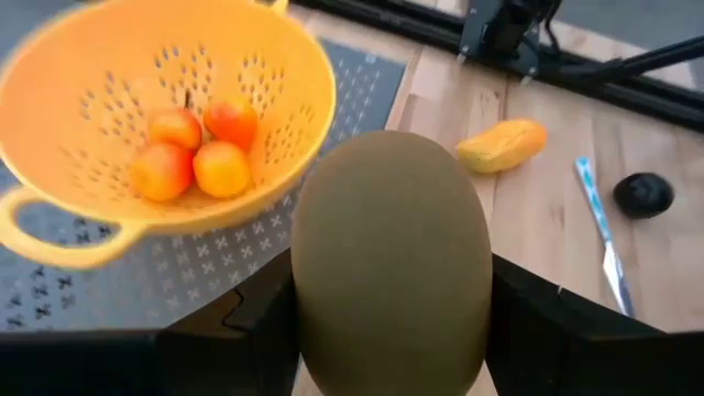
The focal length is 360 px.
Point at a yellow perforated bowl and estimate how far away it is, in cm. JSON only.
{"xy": [108, 65], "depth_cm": 20.1}
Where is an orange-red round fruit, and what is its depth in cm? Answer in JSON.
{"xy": [162, 171], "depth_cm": 18.7}
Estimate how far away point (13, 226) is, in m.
0.12
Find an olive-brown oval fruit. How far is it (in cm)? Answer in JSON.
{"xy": [392, 251], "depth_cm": 7.4}
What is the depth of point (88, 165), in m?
0.18
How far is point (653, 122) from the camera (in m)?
0.55
